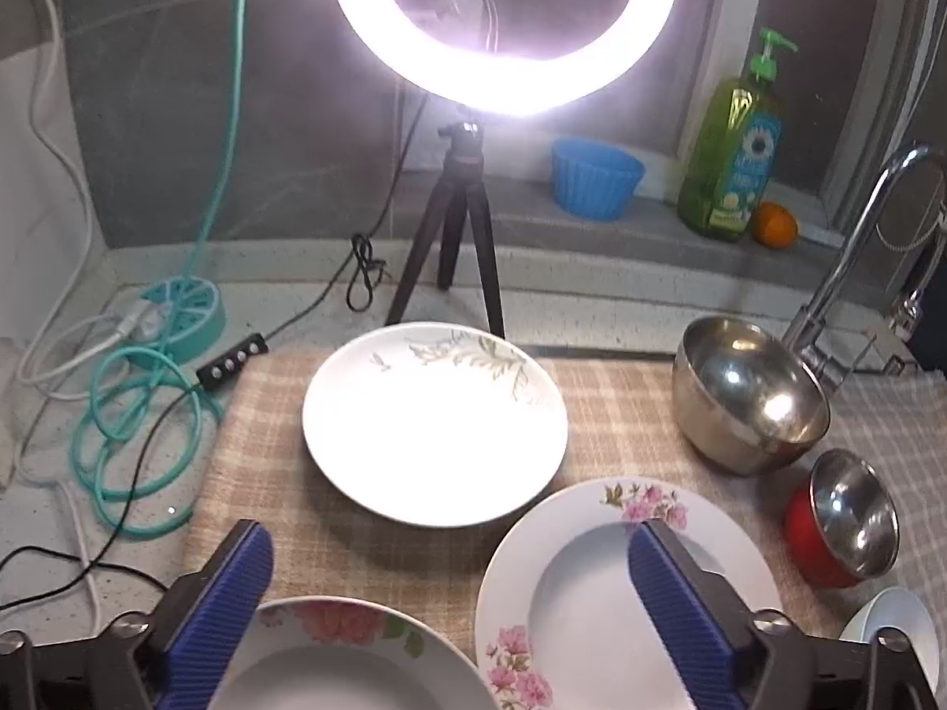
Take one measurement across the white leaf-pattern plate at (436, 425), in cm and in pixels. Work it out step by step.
Actual size ≈ 17.8 cm
Edge pixels: (306, 396), (564, 453)
Apparent size = sqrt((564 - 306)^2 + (453 - 396)^2) = 264 px
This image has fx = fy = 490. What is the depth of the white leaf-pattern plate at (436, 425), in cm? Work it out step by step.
Depth = focal length * actual size / apparent size = 490 * 17.8 / 264 = 33.0 cm
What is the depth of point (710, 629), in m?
0.067
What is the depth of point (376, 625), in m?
0.224
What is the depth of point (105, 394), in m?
0.366
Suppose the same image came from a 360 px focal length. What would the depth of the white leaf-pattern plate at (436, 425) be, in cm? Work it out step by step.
Depth = focal length * actual size / apparent size = 360 * 17.8 / 264 = 24.3 cm
